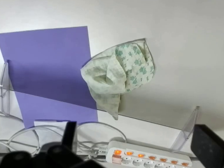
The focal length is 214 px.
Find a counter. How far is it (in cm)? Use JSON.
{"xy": [205, 52], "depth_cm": 60.5}
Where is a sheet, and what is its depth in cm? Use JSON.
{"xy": [47, 55], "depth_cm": 62.7}
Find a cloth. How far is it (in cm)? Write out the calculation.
Position in the image: (119, 73)
Edge pixels: (91, 94), (154, 63)
Span in pixels = √((154 − 91)² + (94 − 63)²) = 70 px
Actual span ≈ 20.8 cm
Distance = focal length × actual span ÷ span in pixels = 214 × 20.8 ÷ 70 = 63.6 cm
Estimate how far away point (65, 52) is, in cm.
62.0
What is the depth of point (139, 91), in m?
0.676
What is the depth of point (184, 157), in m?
0.785
